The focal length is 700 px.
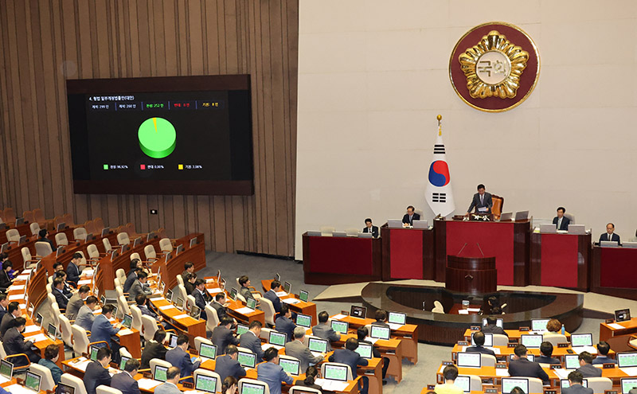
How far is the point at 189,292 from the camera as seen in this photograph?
460 inches

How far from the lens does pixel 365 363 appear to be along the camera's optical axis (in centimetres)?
813

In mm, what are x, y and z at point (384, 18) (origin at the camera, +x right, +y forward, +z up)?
(1417, 15055, 3847)

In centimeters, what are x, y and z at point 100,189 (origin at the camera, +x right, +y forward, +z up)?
(-568, 1822, 19)

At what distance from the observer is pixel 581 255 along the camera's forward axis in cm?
1288

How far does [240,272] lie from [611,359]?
956 cm

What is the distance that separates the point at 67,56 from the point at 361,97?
852 centimetres

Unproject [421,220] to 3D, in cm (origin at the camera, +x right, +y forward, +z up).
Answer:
(205, 1384, -47)

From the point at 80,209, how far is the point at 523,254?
12097 millimetres

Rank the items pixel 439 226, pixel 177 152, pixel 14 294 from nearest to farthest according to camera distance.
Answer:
pixel 14 294 → pixel 439 226 → pixel 177 152

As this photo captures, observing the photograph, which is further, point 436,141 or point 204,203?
point 204,203

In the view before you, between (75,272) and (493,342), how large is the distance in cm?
771

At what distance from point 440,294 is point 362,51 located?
19.1 ft

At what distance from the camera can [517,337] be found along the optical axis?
928 cm

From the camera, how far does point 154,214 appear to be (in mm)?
18578

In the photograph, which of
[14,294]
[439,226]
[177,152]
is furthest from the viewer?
[177,152]

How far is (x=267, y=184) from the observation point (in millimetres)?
17531

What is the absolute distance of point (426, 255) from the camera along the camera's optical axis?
1377cm

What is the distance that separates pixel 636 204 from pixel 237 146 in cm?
903

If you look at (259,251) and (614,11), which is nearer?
(614,11)

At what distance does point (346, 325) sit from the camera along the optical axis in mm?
9609

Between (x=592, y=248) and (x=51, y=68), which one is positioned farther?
(x=51, y=68)

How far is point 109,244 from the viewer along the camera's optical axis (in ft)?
50.0
